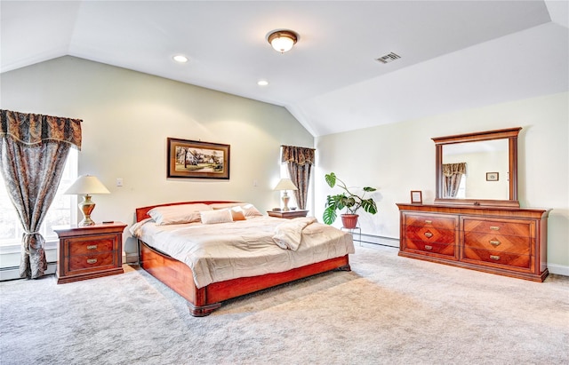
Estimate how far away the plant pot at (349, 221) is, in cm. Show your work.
Endpoints: (341, 220), (357, 220)
True span ≈ 31.7 cm
Apparent span = 357 − 341 = 16 px
Focal length ≈ 290 px
Distance = focal length × true span ÷ apparent span = 290 × 31.7 ÷ 16 = 574.6 cm
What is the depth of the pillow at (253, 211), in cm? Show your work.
Endpoints: (241, 206), (262, 214)
True span ≈ 37.6 cm
Apparent span = √((262 − 241)² + (214 − 206)²) = 22 px
Distance = focal length × true span ÷ apparent span = 290 × 37.6 ÷ 22 = 495.6 cm
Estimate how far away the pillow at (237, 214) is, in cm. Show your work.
Endpoints: (236, 206), (240, 220)
True span ≈ 22.5 cm
Apparent span = √((240 − 236)² + (220 − 206)²) = 15 px
Distance = focal length × true span ÷ apparent span = 290 × 22.5 ÷ 15 = 435.0 cm
